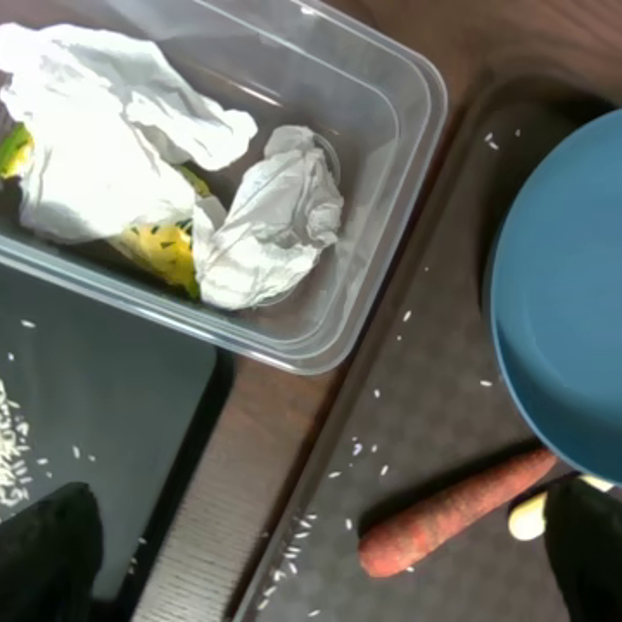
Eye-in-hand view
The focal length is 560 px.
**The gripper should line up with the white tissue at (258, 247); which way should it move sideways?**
left

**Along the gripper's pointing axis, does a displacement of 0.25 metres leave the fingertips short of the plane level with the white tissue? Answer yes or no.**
no

